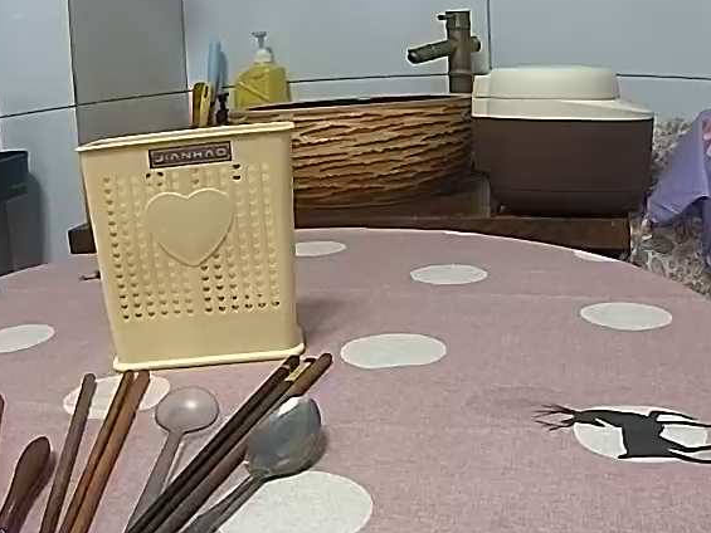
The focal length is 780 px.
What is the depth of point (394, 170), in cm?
102.3
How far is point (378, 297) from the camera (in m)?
0.64
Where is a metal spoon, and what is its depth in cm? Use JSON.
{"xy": [288, 439], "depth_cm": 37.1}
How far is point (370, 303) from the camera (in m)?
0.63
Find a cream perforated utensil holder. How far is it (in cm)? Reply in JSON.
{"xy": [190, 211], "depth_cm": 47.6}
